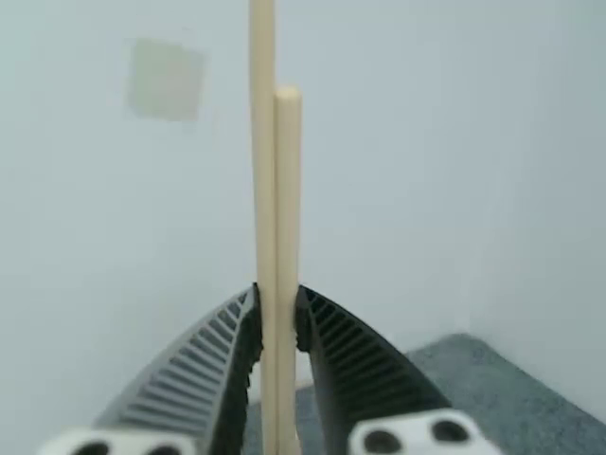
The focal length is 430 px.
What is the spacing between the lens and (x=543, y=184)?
1.924ft

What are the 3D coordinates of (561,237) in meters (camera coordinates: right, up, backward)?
(0.346, -0.014, -0.574)

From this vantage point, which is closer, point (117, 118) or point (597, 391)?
point (117, 118)

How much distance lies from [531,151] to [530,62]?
117 millimetres

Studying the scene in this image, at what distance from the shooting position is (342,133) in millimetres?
439

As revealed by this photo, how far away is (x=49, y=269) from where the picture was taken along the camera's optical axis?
336mm

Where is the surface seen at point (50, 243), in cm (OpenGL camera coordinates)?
(-19.3, -1.2, -33.0)

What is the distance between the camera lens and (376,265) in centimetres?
54.1

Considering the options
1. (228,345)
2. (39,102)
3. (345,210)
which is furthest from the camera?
(345,210)

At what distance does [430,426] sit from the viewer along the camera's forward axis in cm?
7.4

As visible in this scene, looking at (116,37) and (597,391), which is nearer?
(116,37)

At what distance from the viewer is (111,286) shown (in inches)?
14.44

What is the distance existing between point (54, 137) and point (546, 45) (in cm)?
58.8

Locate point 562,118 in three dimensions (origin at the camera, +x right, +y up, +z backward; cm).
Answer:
(34.1, 14.2, -56.0)

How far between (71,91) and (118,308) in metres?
0.183

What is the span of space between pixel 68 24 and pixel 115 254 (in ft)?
0.573

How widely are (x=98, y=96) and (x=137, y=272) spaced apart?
5.85 inches

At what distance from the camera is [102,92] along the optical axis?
0.312m

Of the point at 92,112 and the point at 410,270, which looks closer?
the point at 92,112

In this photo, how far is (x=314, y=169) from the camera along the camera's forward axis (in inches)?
17.21

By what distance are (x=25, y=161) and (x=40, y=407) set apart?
0.701ft

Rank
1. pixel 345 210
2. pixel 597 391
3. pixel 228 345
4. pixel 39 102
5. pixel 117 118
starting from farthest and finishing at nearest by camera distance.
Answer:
1. pixel 597 391
2. pixel 345 210
3. pixel 117 118
4. pixel 39 102
5. pixel 228 345

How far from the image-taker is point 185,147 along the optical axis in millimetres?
357
